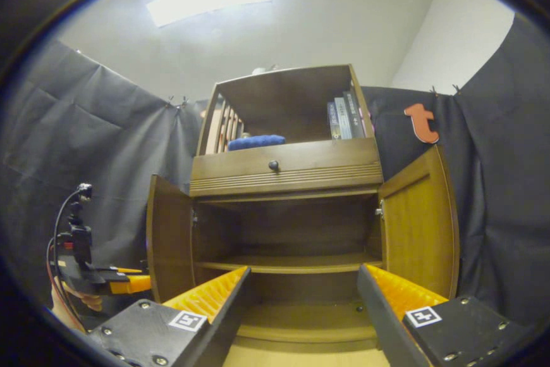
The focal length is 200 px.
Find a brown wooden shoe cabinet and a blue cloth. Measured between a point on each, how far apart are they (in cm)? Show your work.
Brown wooden shoe cabinet: pixel (286, 167), depth ≈ 50.1 cm
Blue cloth: pixel (256, 141), depth ≈ 58.2 cm
Offset across the image ≈ 13.8 cm
Depth offset = 58.2 - 50.1 = 8.1 cm
Straight-line distance = √(offset across the image² + depth offset²) = √(13.8² + 8.1²) = 16.0 cm
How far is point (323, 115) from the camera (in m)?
0.950
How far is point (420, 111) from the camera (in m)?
0.963
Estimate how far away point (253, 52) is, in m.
1.585
